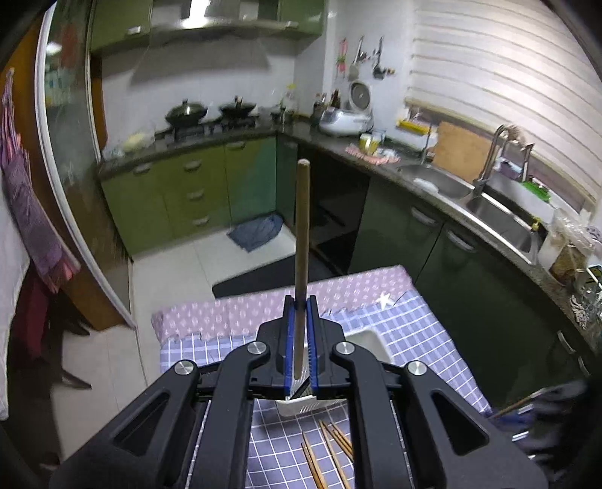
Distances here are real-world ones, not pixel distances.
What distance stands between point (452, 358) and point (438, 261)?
524mm

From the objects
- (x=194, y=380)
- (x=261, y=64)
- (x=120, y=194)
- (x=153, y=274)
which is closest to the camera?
(x=194, y=380)

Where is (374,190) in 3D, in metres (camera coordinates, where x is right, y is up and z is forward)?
(0.346, 0.255, 0.999)

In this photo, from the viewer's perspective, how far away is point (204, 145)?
131.7 cm

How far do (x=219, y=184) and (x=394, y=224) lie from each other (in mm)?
1212

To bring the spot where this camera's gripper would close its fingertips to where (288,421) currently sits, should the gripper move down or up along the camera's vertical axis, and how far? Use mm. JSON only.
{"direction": "down", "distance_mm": 249}

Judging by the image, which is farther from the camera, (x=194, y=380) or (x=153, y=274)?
(x=153, y=274)

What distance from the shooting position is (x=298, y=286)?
117 mm

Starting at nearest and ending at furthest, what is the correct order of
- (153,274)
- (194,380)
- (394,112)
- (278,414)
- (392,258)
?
(194,380)
(278,414)
(392,258)
(394,112)
(153,274)

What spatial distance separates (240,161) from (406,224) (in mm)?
1193

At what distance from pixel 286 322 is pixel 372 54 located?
184.2cm

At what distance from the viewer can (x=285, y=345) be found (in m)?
0.085

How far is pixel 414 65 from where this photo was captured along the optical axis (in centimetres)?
102.8

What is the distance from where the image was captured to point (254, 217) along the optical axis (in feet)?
6.421

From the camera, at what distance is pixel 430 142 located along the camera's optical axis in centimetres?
113.2

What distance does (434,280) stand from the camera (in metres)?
0.851

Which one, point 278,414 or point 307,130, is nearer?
point 278,414

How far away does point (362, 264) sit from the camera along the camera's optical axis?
49.41 inches

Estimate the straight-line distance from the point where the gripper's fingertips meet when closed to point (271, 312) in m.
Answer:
0.359

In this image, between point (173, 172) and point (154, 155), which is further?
point (173, 172)

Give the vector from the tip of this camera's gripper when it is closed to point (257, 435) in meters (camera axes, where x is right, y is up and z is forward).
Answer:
(-0.066, -0.266, 0.143)

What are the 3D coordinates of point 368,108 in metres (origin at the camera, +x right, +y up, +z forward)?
(0.478, 0.956, 1.342)

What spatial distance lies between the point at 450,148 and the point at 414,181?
18.58 inches

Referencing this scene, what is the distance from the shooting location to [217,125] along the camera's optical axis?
1573mm

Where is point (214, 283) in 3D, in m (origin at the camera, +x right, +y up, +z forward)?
(-0.562, -0.242, 1.455)

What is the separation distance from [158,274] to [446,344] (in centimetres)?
171.1

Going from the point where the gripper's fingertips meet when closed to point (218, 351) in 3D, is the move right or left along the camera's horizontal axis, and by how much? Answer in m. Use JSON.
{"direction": "left", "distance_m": 0.153}
